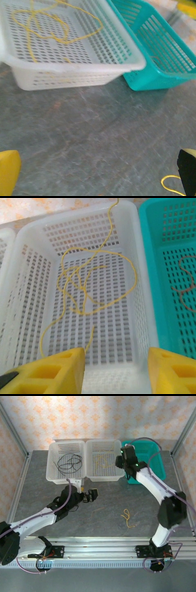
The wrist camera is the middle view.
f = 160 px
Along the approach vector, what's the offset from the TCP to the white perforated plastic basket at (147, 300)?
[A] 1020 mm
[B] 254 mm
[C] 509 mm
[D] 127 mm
[D] 127 mm
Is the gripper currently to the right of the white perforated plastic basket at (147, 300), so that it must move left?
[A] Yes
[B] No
[B] No
